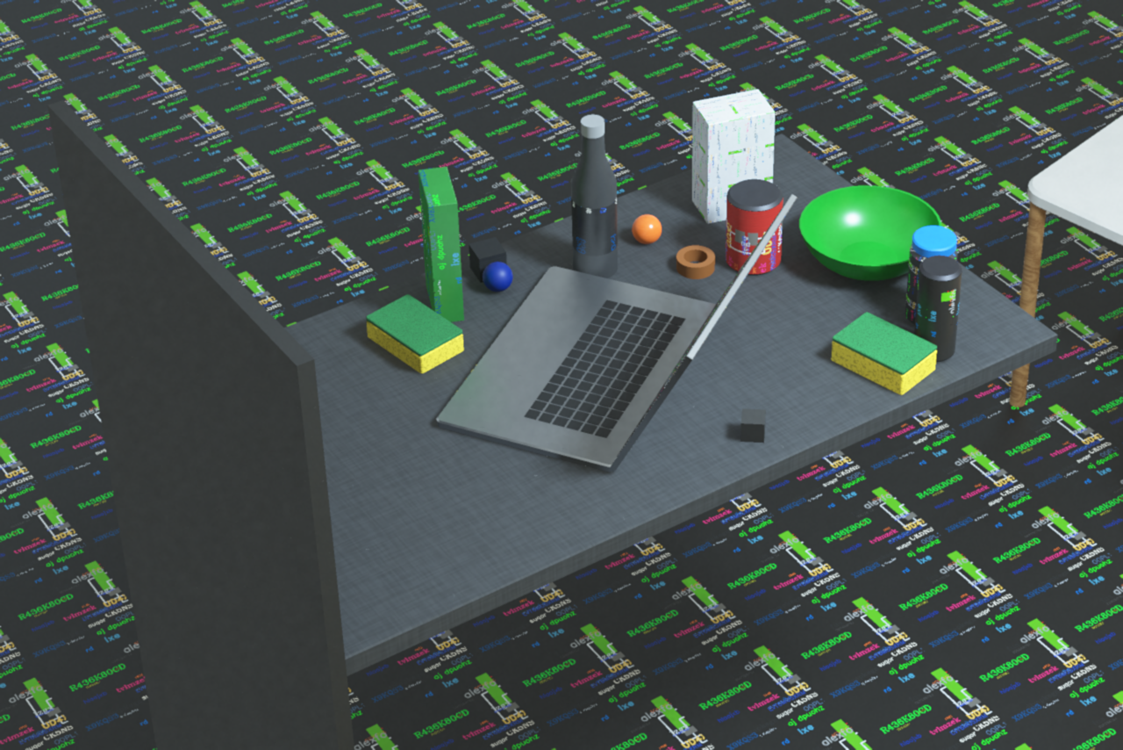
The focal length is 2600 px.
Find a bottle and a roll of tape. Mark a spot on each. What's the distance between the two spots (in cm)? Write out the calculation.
Bottle: pixel (594, 205), depth ≈ 338.5 cm
Roll of tape: pixel (695, 268), depth ≈ 344.6 cm
Gap across the image ≈ 15.6 cm
Depth gap = 344.6 − 338.5 = 6.1 cm
Total distance = √(gap across the image² + depth gap²) = √(15.6² + 6.1²) = 16.8 cm
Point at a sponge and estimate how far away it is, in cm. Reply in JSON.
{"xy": [414, 334], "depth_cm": 331.9}
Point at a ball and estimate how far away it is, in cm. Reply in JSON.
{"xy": [647, 229], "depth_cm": 349.6}
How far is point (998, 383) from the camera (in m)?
4.677
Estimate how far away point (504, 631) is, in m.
4.197
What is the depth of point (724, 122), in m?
3.465
